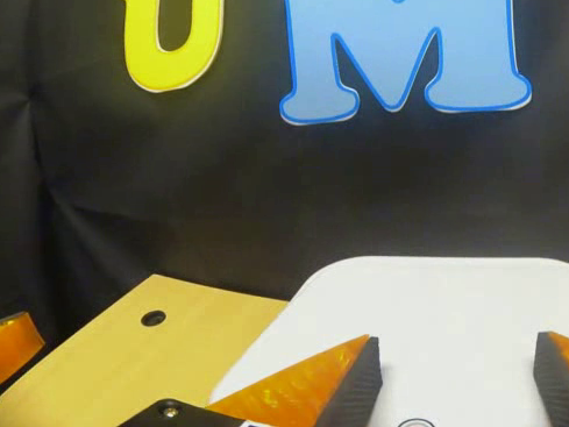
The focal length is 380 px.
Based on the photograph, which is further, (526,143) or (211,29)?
(211,29)

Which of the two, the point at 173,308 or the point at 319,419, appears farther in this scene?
the point at 173,308

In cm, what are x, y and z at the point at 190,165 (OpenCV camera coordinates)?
(-16.2, -8.1, 60.5)

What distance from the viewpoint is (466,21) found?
340mm

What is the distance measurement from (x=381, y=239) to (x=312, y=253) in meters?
0.114

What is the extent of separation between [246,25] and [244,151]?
0.668 ft

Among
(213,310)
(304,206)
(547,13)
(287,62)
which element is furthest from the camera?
(213,310)

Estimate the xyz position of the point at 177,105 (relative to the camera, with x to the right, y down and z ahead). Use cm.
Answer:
(-18.9, -18.3, 57.1)

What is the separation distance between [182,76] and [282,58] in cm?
18.6

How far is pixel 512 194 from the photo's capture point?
40.9 centimetres

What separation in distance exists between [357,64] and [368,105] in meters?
0.060

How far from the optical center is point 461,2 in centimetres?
33.2

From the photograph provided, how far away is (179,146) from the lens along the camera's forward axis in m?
0.598

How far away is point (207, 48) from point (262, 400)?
0.532 metres

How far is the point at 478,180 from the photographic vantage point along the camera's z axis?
16.52 inches

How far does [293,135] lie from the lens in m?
0.499

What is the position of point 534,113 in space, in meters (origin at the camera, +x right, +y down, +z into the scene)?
(0.289, -0.138, 0.355)

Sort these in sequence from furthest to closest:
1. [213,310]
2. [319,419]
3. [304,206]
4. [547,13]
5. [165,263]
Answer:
[165,263]
[213,310]
[304,206]
[547,13]
[319,419]

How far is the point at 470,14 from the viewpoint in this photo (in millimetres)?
334

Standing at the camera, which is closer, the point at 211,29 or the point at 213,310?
the point at 211,29

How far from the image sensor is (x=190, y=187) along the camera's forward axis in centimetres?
62.4

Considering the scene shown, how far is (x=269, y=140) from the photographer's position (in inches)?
20.45

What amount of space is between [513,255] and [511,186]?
0.394 feet
